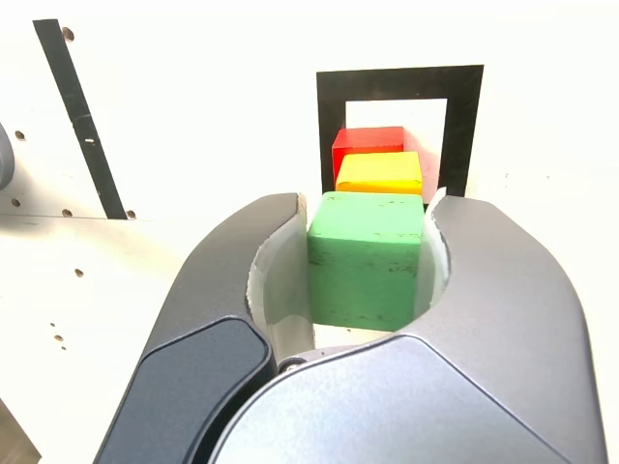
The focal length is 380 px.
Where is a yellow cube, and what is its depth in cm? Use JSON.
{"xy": [379, 173], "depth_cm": 18.3}
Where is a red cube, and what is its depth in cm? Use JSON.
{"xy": [368, 139], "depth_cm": 22.2}
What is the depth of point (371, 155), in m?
0.208
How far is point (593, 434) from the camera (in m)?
0.048
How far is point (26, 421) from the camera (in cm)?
54.4
